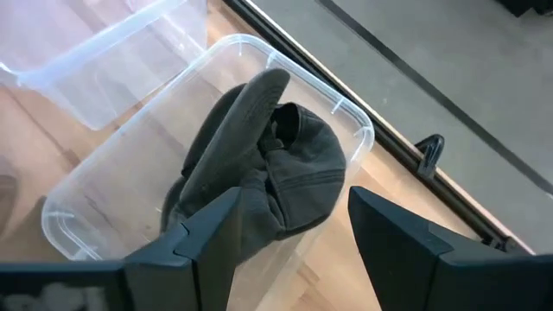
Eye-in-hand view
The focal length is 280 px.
* **forward distance from the gripper tips along the tool axis to the dark hat at <265, 149>:** 18.0 cm
* **sideways alignment to the dark hat at <265, 149>:** 2.2 cm to the left
